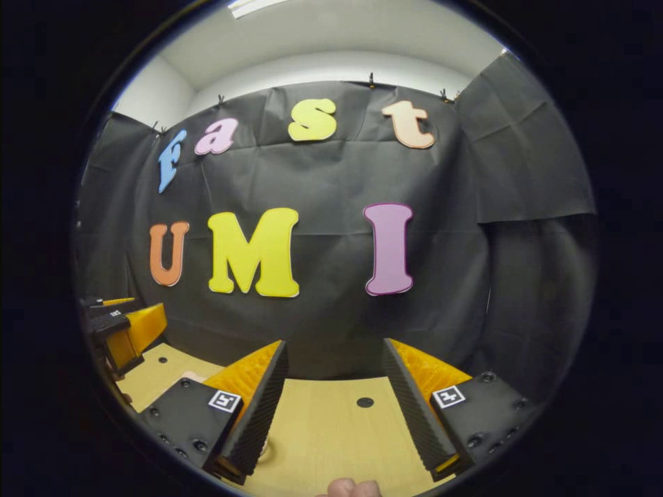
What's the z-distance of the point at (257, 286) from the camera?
Its depth is about 28.3 inches.
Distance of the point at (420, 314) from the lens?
Its depth is about 27.3 inches.
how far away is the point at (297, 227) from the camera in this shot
About 28.4 inches from the camera.
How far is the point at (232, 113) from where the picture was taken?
Depth: 30.0 inches.
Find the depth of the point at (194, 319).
Its depth is about 29.4 inches.
